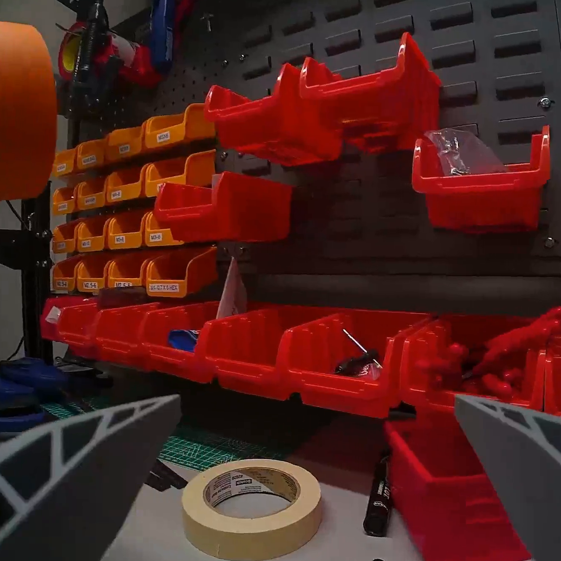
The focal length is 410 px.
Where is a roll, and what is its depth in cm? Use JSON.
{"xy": [233, 539], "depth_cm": 27.7}
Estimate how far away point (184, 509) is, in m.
0.302
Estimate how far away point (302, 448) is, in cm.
46.8
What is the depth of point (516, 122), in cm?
42.5
